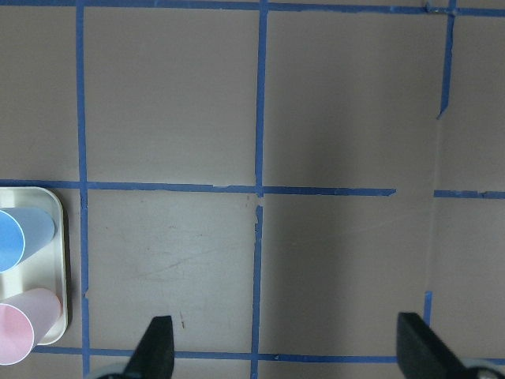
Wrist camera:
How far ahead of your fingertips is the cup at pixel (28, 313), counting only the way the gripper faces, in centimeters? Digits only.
26.0
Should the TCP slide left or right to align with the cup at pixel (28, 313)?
left
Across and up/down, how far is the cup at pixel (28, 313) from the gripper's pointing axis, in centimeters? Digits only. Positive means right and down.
(-28.4, 11.9)
